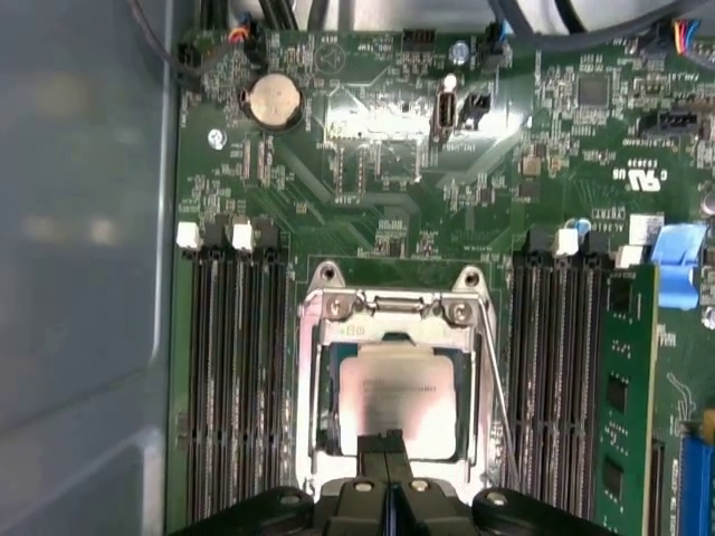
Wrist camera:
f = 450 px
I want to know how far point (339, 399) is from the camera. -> About 0.167 m
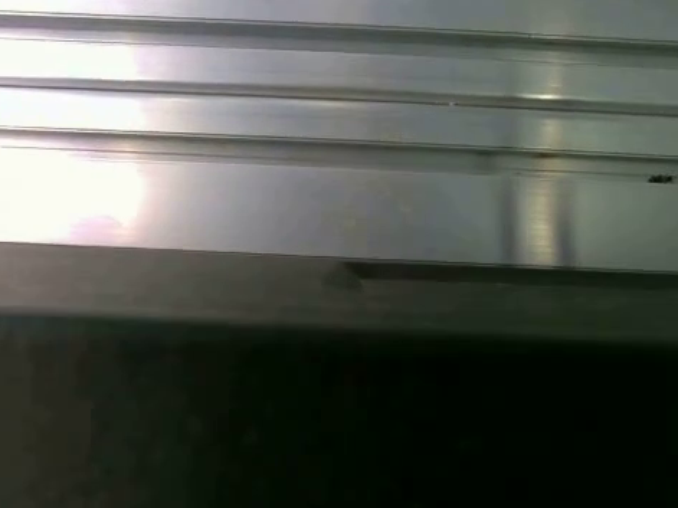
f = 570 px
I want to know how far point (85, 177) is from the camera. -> About 0.205 m
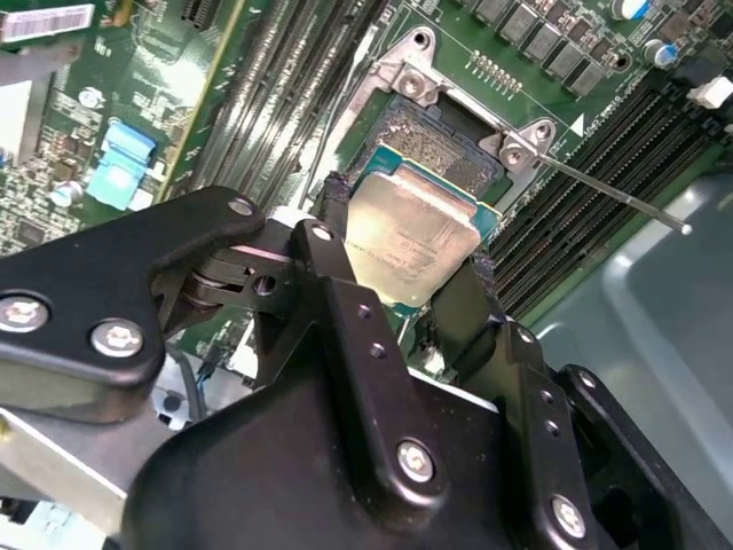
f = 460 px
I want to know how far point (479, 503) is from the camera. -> About 0.069 m
